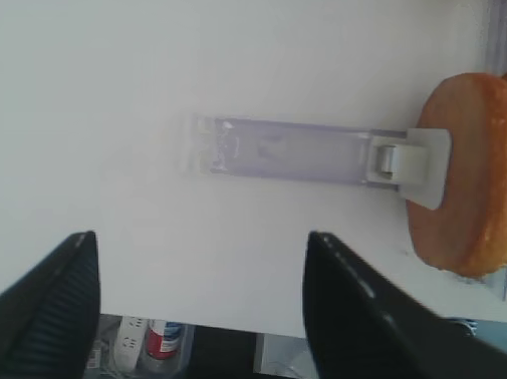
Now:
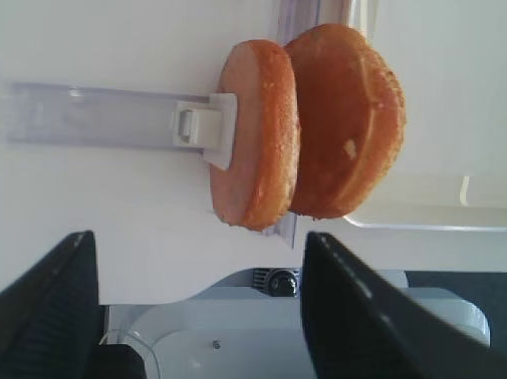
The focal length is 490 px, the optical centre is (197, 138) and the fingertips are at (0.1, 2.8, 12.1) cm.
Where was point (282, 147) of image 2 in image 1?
out of view
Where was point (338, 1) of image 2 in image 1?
out of view
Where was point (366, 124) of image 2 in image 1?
out of view
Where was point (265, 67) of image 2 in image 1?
[492, 103]
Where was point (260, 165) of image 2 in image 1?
[487, 207]
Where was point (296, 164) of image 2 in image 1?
out of view
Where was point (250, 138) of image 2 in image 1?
[472, 177]
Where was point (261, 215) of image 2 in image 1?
[485, 261]
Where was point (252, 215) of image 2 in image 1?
[474, 260]
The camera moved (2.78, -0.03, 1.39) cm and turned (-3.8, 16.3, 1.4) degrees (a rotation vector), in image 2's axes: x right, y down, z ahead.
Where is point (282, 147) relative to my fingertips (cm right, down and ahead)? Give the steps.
Match in image 1: out of view, so can't triangulate
Depth ≈ 19.9 cm
Right of the camera = (x - centre x) * depth / focal length = (282 - 197) * 19.9 / 490 = 3.5 cm
Down from the camera = (y - centre y) * depth / focal length = (147 - 138) * 19.9 / 490 = 0.4 cm
Offset = (right, down, depth) - fingertips = (3.5, 0.4, 19.9) - (0.1, 2.8, 12.1) = (3.4, -2.4, 7.8) cm
Is that point where the fingertips would close? no
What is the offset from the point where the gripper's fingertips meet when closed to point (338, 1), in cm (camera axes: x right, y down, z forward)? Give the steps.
Match in image 1: out of view, so can't triangulate
Depth ≈ 29.7 cm
Right of the camera = (x - centre x) * depth / focal length = (338 - 197) * 29.7 / 490 = 8.5 cm
Down from the camera = (y - centre y) * depth / focal length = (1 - 138) * 29.7 / 490 = -8.3 cm
Offset = (right, down, depth) - fingertips = (8.5, -8.3, 29.7) - (0.1, 2.8, 12.1) = (8.4, -11.1, 17.6) cm
Is that point where the fingertips would close? no
